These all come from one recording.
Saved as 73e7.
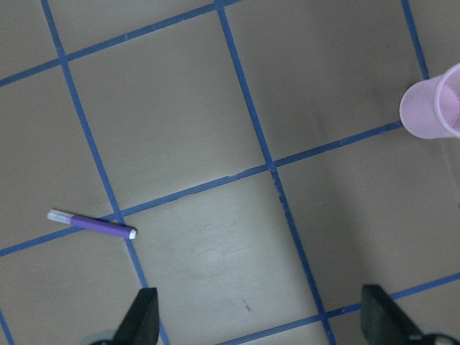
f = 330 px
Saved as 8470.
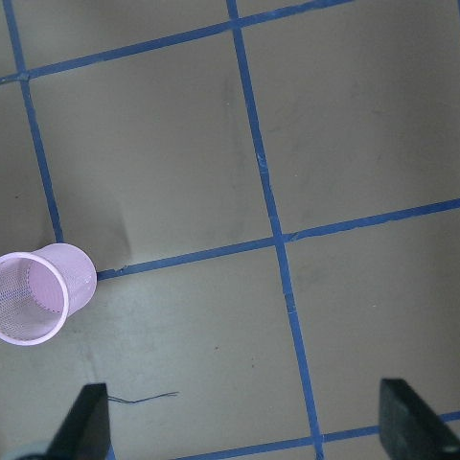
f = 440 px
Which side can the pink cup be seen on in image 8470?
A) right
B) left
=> B
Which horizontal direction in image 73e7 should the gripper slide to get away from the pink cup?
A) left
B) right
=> A
